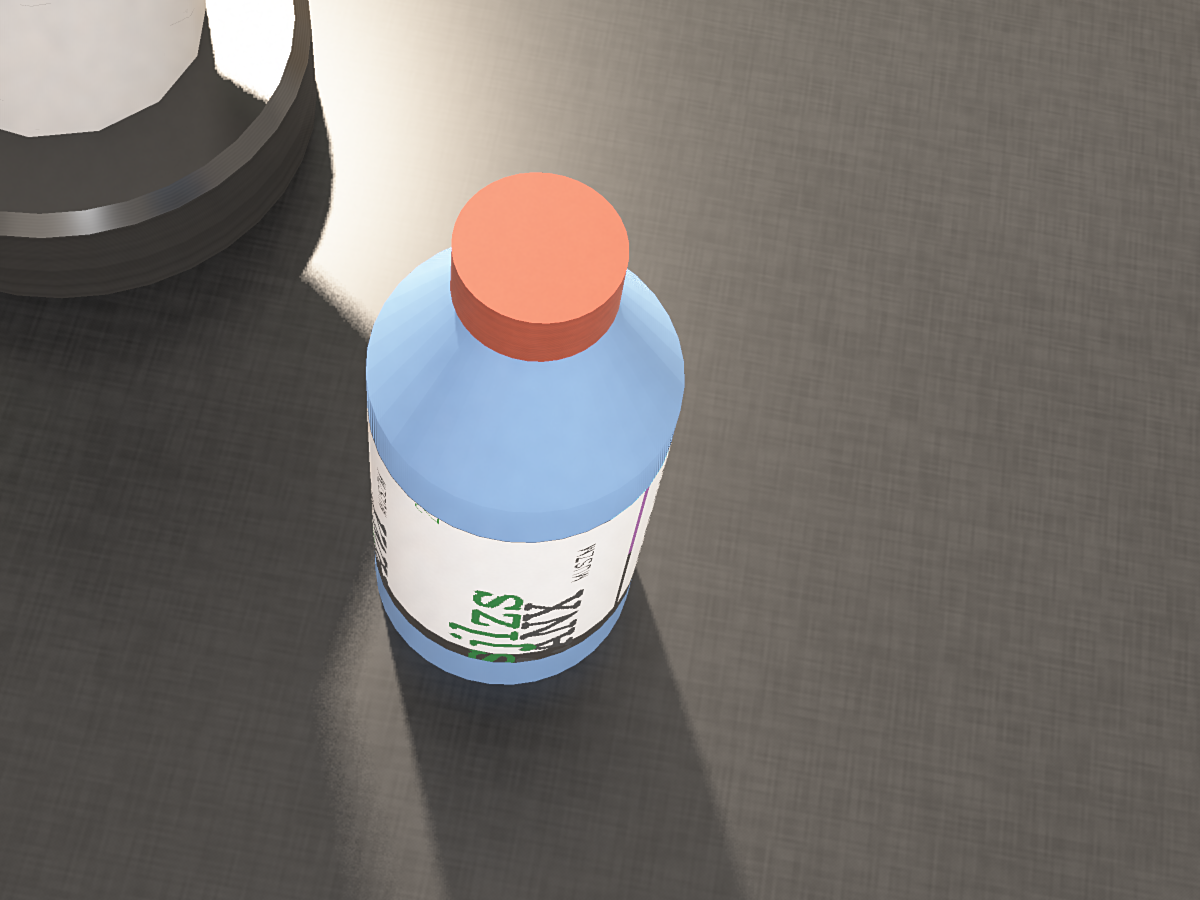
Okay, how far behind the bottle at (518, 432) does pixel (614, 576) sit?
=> approx. 6.0 cm
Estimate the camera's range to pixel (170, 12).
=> approx. 41.5 cm
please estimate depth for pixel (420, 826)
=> approx. 39.5 cm
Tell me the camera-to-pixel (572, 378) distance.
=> approx. 31.3 cm
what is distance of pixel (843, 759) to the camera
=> approx. 41.1 cm
